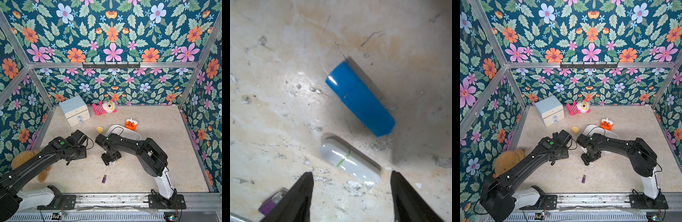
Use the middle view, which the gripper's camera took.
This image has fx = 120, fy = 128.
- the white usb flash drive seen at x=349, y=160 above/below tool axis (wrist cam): Up 0.4in.
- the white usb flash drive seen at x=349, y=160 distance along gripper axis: 0.3in.
